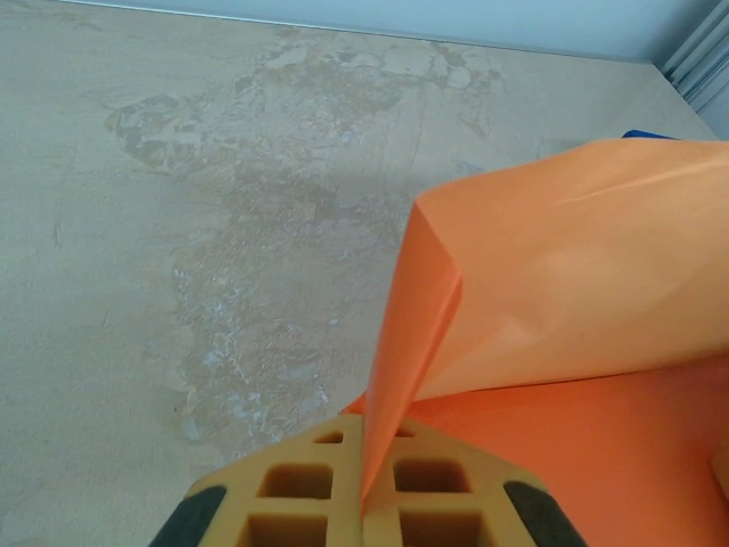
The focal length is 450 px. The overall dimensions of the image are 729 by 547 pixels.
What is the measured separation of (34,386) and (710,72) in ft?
2.72

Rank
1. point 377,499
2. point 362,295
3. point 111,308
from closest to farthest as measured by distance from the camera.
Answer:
point 377,499, point 111,308, point 362,295

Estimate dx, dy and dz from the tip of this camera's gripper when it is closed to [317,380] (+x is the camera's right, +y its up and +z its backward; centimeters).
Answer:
(-2.5, -2.8, -16.0)

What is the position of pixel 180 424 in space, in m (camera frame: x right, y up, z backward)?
(-0.091, -0.078, -0.223)

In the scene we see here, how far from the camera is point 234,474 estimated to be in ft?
0.22

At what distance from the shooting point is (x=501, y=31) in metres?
0.58

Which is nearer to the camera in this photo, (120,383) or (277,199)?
(120,383)

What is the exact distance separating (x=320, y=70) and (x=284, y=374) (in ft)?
0.96

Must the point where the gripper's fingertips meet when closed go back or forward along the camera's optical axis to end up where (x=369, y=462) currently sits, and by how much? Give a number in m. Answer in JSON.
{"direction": "back", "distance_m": 0.026}

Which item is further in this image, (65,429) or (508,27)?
(508,27)

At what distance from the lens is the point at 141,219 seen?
280 millimetres

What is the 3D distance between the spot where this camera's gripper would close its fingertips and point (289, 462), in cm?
2.6

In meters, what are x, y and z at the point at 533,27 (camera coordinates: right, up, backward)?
(0.234, 0.326, -0.591)

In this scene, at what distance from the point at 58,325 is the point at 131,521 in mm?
108

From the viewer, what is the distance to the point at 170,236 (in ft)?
0.92

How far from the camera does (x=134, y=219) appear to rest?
0.916ft

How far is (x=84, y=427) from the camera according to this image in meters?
0.21

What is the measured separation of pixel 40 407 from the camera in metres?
0.21

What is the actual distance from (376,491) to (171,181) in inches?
11.31

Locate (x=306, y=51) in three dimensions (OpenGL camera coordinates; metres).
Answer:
(-0.050, 0.207, -0.419)

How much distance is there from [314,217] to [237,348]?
11.1 centimetres

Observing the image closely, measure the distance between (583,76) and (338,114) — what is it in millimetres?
340

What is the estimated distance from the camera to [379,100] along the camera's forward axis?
406mm

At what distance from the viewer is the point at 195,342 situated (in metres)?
0.25

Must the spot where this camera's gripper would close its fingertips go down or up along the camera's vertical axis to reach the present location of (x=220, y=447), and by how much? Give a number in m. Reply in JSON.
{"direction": "down", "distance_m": 0.055}

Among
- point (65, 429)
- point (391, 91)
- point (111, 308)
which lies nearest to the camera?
point (65, 429)

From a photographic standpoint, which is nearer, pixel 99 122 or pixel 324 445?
pixel 324 445
